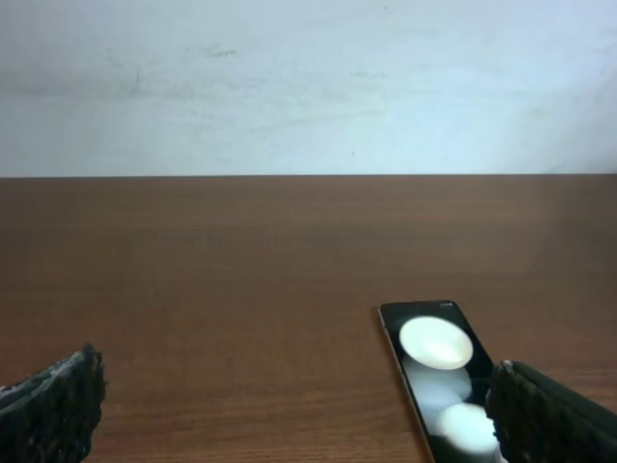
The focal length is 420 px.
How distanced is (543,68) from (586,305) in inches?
14.00

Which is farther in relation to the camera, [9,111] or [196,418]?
[9,111]

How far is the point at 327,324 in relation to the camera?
13.75 inches

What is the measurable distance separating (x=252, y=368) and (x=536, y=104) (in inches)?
21.64

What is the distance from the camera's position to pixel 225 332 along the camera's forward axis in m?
0.337

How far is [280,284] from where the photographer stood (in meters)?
0.393

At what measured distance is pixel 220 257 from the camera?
0.428 meters

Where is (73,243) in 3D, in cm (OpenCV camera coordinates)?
(-24.9, 1.3, 43.8)

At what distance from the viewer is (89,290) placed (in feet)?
1.231

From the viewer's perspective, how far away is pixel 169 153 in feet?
1.907

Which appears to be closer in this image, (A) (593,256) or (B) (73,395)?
(B) (73,395)

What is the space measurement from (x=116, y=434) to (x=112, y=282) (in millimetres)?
163

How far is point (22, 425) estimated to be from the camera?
69mm

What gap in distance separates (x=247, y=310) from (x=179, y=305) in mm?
60

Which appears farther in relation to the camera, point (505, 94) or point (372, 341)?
point (505, 94)

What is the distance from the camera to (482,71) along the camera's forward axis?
0.568m

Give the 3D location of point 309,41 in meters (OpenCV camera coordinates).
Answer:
(0.001, -0.240, 0.528)

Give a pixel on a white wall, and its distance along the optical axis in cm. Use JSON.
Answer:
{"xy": [305, 77], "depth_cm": 54.9}
